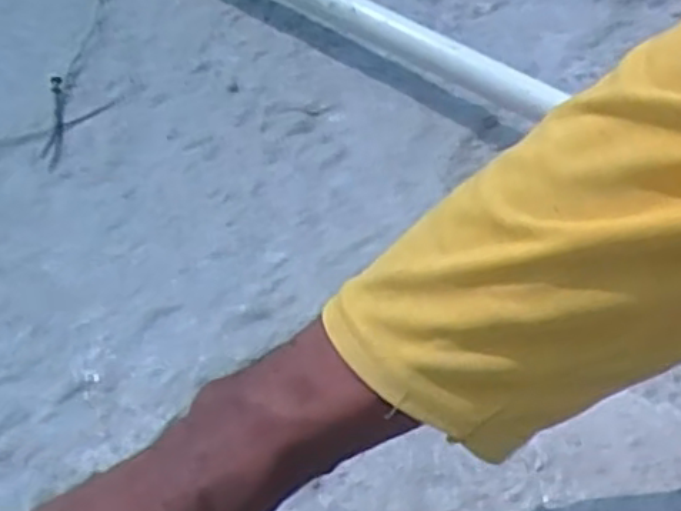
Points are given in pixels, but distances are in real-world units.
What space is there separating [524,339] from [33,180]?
38.8 centimetres

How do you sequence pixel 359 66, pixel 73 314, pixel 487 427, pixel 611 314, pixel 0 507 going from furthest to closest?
1. pixel 359 66
2. pixel 73 314
3. pixel 0 507
4. pixel 487 427
5. pixel 611 314

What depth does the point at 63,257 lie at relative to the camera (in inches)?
21.13

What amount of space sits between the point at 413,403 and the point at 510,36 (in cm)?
44.7

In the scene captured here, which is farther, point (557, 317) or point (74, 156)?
point (74, 156)

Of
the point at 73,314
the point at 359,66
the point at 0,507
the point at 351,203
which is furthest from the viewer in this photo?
the point at 359,66

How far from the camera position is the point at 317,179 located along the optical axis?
1.916 ft

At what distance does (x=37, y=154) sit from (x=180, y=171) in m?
0.092

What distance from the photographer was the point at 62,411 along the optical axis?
1.575ft

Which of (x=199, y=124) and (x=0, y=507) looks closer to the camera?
(x=0, y=507)

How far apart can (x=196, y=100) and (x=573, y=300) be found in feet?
1.352

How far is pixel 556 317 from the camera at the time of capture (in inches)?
11.07

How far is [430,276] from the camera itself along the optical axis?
0.971ft

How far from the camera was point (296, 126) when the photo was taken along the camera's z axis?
61.4 cm

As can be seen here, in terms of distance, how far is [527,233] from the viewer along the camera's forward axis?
278mm

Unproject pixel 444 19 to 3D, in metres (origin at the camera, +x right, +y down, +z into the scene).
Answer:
(0.081, -0.182, 0.687)

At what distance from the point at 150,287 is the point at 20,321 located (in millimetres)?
72

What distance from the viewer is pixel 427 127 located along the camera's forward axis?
24.36 inches

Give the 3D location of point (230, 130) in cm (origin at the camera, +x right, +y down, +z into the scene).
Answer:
(-7.4, -8.4, 60.7)

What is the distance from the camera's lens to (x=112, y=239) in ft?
1.790

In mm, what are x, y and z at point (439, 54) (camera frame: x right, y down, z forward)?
(68, -137, 610)

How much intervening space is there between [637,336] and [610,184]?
0.175 ft

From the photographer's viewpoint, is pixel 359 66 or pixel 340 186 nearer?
pixel 340 186
